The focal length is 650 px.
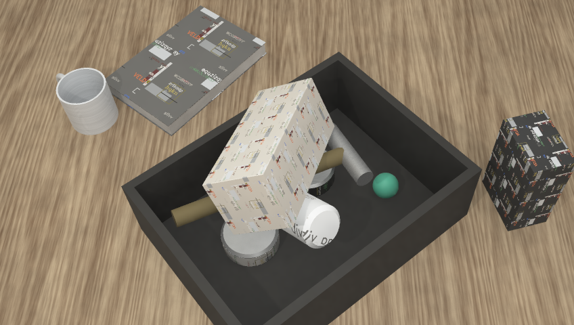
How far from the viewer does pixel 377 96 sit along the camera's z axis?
0.987 m

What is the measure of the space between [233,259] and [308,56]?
0.438 metres

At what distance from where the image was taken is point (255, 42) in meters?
1.187

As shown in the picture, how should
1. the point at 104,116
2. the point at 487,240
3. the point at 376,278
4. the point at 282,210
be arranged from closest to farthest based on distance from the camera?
the point at 282,210 < the point at 376,278 < the point at 487,240 < the point at 104,116

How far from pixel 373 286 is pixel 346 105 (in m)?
0.320

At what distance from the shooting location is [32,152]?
43.34 inches

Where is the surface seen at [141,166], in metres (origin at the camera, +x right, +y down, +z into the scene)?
(-0.240, 0.007, 1.072)

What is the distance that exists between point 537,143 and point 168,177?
51.5 cm

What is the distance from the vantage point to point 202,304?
2.881ft

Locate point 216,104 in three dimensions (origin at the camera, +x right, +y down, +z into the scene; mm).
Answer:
(-125, -102, 1142)

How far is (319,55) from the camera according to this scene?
3.935 ft

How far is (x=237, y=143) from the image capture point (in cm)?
85.2

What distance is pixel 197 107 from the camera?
1127 millimetres

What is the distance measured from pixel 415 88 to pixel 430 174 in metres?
0.216

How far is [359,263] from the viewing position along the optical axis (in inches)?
32.16

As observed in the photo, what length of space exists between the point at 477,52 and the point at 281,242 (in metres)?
0.522

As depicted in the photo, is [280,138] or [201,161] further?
[201,161]

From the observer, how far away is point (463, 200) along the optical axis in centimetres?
92.7

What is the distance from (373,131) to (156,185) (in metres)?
0.362

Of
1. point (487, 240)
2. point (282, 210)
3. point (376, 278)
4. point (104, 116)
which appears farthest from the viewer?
point (104, 116)

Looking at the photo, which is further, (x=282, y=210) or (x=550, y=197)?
(x=550, y=197)

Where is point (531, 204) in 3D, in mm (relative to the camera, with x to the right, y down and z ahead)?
(344, 60, 914)

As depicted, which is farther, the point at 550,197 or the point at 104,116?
the point at 104,116
